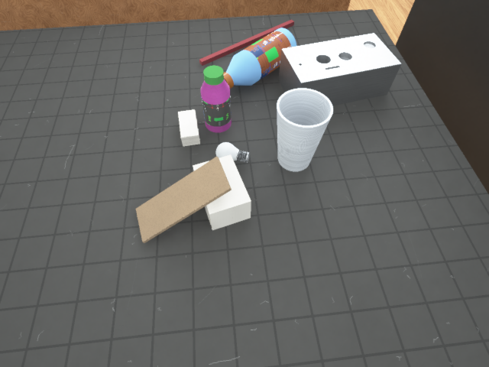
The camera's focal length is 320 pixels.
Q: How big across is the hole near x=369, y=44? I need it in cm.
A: 2.2 cm
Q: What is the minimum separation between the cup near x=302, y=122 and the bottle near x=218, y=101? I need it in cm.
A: 9.4 cm
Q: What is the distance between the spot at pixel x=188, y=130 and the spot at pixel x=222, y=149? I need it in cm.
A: 7.6 cm
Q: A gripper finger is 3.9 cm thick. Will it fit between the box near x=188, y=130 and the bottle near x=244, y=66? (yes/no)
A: Yes
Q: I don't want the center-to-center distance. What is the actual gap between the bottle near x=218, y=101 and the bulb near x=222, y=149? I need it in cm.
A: 4.3 cm
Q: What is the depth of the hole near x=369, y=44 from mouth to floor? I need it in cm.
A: 0.5 cm
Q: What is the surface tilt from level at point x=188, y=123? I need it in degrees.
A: 0°
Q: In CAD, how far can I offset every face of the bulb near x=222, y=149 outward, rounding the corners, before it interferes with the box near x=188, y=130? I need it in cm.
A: 3.9 cm
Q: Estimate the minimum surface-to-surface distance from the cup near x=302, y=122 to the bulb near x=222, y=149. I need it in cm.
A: 4.5 cm
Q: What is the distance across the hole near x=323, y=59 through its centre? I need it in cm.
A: 2.7 cm
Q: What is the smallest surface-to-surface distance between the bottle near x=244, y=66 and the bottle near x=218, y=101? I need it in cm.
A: 3.8 cm
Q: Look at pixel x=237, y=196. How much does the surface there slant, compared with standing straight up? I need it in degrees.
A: 90°
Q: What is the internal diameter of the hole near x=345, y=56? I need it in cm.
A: 2.4 cm
